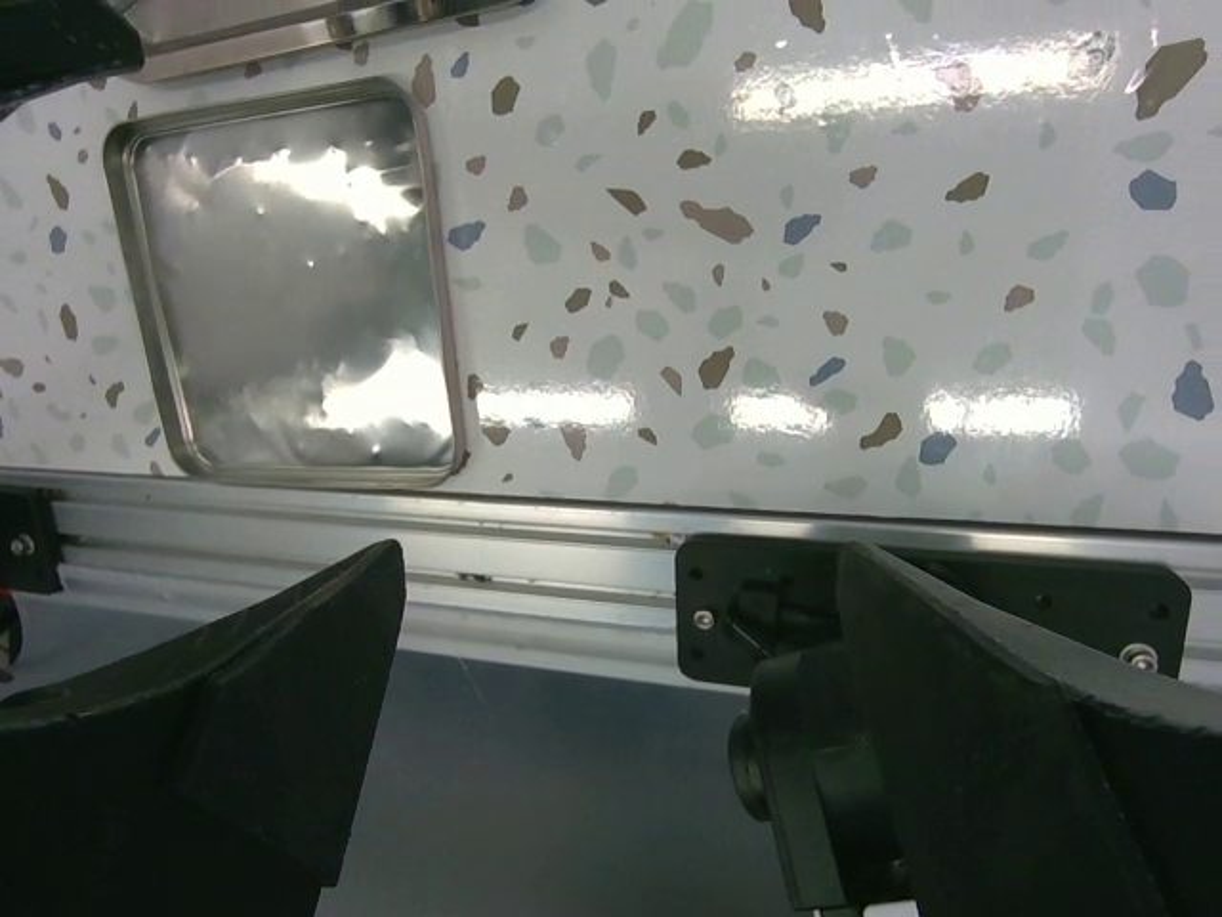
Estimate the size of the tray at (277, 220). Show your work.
Real size: about 19.1 cm
Edges: (256, 101), (324, 486)
Size in pixels = sqrt((324 - 256)^2 + (486 - 101)^2) = 391 px
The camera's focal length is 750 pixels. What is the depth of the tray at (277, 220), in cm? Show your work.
Depth = focal length * real size / size in pixels = 750 * 19.1 / 391 = 36.6 cm
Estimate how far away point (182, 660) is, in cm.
8.6
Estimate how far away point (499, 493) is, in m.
0.371
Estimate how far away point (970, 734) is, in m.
0.093
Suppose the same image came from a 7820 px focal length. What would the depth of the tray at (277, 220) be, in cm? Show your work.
Depth = focal length * real size / size in pixels = 7820 * 19.1 / 391 = 382.0 cm
